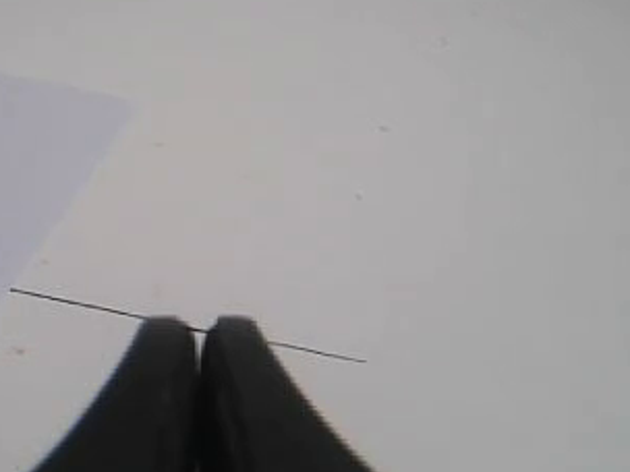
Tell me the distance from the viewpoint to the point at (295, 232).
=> 44 cm
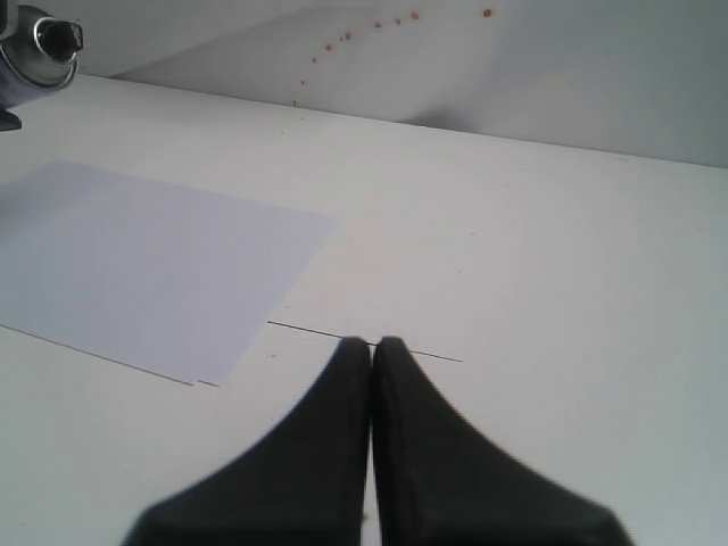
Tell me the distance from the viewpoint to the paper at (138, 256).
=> 45 cm
